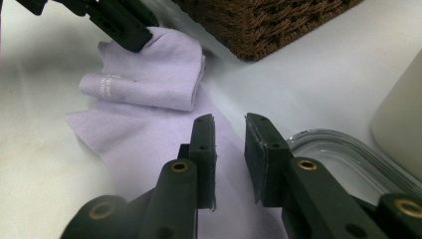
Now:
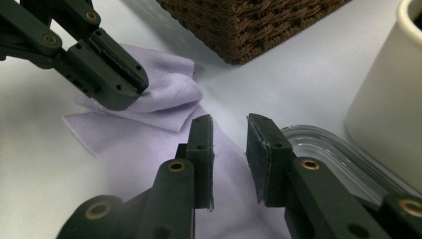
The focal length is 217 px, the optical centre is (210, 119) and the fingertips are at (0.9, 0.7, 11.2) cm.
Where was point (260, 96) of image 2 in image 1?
[275, 95]
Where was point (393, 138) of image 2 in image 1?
out of view
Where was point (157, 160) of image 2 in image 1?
[164, 159]
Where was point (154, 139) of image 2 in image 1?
[161, 137]
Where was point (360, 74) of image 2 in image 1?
[385, 74]
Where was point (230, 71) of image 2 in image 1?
[243, 68]
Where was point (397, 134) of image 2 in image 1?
out of view
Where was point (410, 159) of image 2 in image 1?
out of view
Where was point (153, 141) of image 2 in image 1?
[160, 140]
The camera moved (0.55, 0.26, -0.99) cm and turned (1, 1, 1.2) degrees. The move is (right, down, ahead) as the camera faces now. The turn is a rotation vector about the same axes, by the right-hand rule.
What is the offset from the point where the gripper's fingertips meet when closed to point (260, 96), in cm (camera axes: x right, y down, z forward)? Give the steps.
In image 1: (275, 95)
Lens distortion: small, but the shift is too small to rely on once the turn is undone
Depth ≈ 16.4 cm
Right of the camera = (x - centre x) * depth / focal length = (260 - 210) * 16.4 / 217 = 3.8 cm
Down from the camera = (y - centre y) * depth / focal length = (96 - 119) * 16.4 / 217 = -1.7 cm
Offset = (right, down, depth) - fingertips = (3.8, -1.7, 16.4) - (0.9, 0.7, 11.2) = (2.9, -2.4, 5.2) cm
Is that point where the fingertips would close? no
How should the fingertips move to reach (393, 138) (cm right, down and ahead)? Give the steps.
In image 1: out of view, so can't triangulate
Depth ≈ 10.4 cm
Right of the camera ≈ 8.9 cm
Down from the camera ≈ 1.0 cm
Offset = (right, down, depth) - fingertips = (8.9, 1.0, 10.4) - (0.9, 0.7, 11.2) = (8.0, 0.3, -0.8) cm
Is that point where the fingertips would close? no
